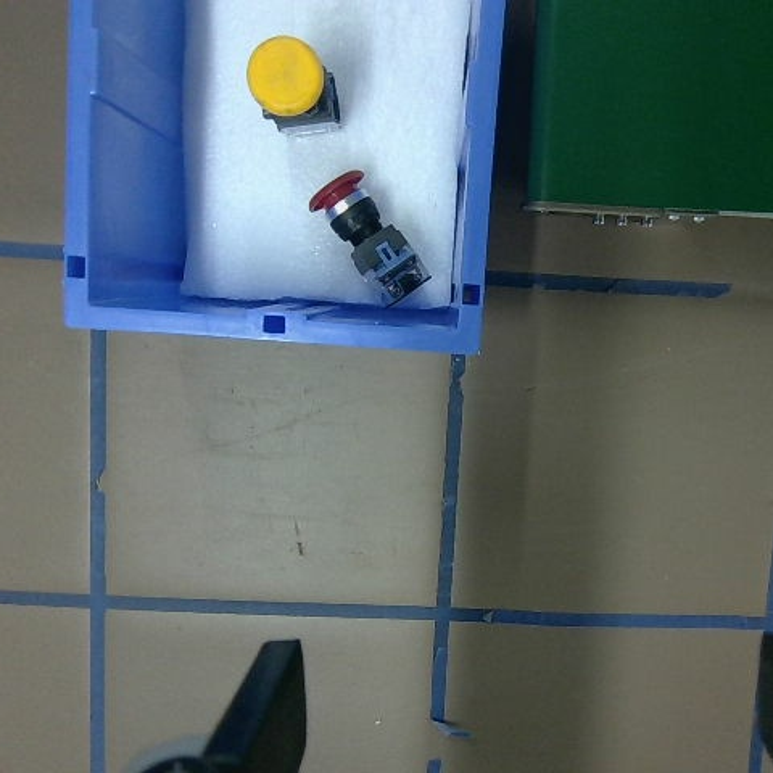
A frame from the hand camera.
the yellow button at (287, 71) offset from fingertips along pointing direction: 0.240 metres
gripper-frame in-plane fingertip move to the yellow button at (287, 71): 0.106 metres left, 0.192 metres up
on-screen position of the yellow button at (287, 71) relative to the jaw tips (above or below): above
